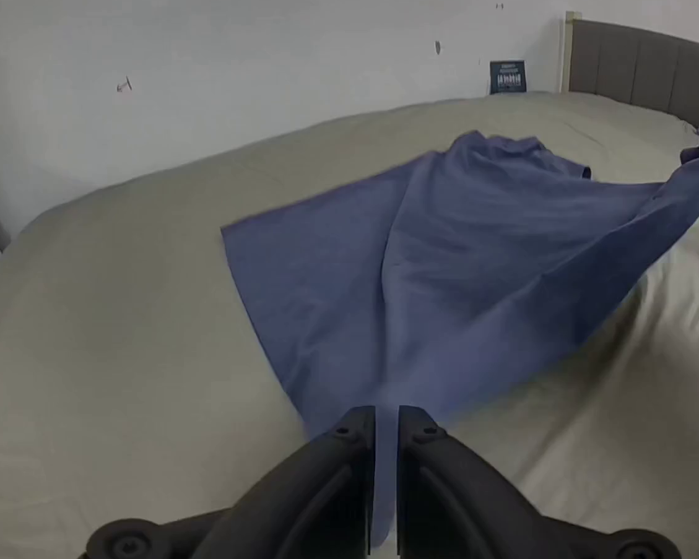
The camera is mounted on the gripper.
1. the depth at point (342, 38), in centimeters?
About 88.3 centimeters.
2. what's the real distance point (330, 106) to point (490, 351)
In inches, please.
About 37.6 inches.
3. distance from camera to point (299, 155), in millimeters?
About 751 millimeters.
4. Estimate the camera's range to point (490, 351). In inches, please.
About 11.0 inches.
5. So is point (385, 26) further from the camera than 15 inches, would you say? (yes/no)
Yes.
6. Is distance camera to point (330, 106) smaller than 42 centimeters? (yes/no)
No.
